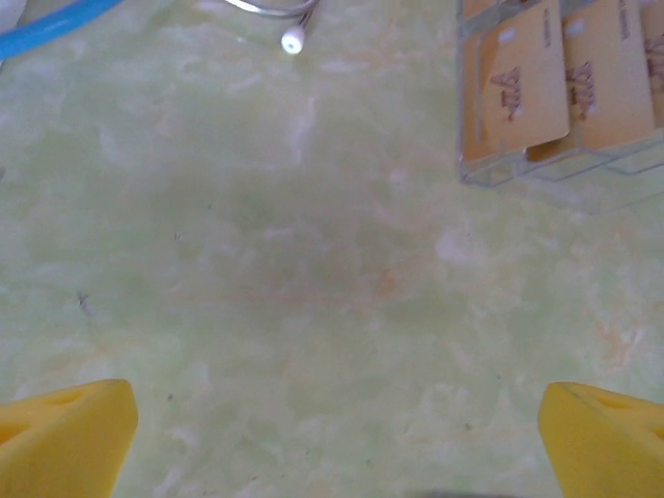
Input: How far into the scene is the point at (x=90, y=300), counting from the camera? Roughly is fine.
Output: approximately 163mm
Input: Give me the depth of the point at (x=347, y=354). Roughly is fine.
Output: approximately 188mm
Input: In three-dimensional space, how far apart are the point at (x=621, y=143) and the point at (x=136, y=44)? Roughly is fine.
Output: approximately 233mm
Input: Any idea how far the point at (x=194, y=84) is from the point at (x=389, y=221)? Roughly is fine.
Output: approximately 118mm
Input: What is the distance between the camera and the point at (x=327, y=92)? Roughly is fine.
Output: approximately 219mm
